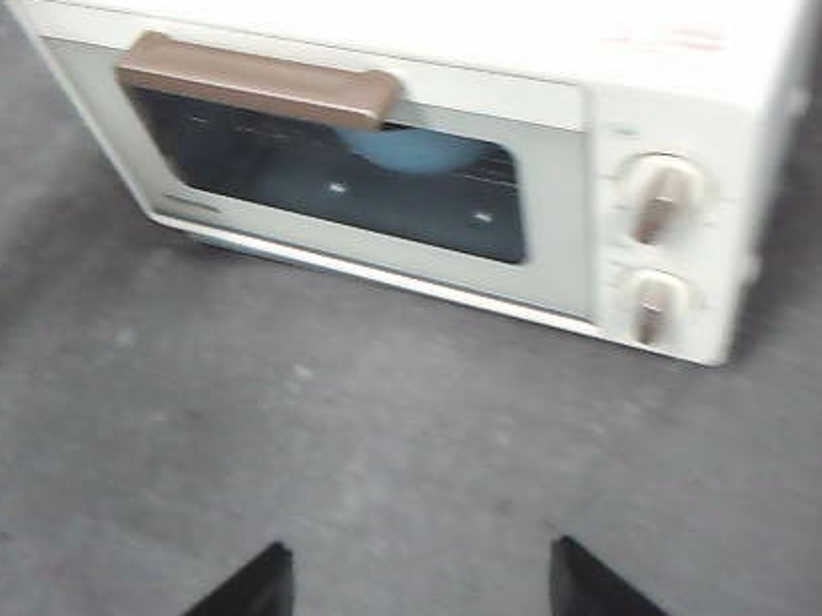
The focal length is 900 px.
[request] In this image, how far are the gripper's fingertips from the oven at (421, 58)?
a. 28.1 centimeters
b. 15.0 centimeters
c. 52.4 centimeters
[reply] a
